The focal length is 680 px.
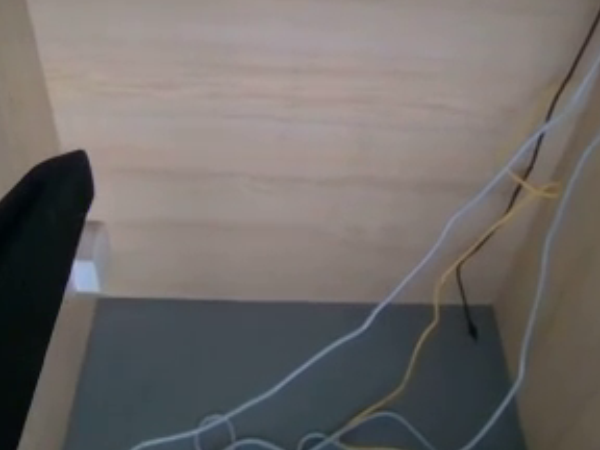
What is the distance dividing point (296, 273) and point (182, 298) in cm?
21.5

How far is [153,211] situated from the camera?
3.594 feet

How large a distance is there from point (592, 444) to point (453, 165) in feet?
1.407

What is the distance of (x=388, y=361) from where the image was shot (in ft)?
4.011

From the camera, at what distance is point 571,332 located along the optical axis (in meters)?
1.009

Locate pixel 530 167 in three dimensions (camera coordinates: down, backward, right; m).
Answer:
(-0.084, -1.042, 0.346)

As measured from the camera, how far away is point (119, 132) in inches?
38.30

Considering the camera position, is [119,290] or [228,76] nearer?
[228,76]

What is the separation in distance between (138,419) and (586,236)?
0.740 m

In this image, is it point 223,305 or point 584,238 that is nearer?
point 584,238

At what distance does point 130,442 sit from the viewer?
1.125m

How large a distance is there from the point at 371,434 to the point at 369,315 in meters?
0.213

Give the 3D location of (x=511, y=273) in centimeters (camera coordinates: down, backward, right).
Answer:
(8.7, -122.0, 37.0)

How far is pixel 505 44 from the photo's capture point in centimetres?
89.2

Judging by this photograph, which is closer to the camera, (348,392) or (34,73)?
(34,73)

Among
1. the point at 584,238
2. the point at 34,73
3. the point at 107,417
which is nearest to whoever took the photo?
the point at 34,73

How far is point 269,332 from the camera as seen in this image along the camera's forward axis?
1.249 m

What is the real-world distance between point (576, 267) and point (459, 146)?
0.236 metres

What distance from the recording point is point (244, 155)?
3.334 ft

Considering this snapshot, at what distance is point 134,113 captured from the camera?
949 millimetres

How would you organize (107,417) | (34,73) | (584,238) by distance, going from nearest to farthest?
(34,73) < (584,238) < (107,417)

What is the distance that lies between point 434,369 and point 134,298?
544 millimetres

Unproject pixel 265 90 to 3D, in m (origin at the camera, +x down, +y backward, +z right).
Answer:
(-0.177, -0.932, -0.043)
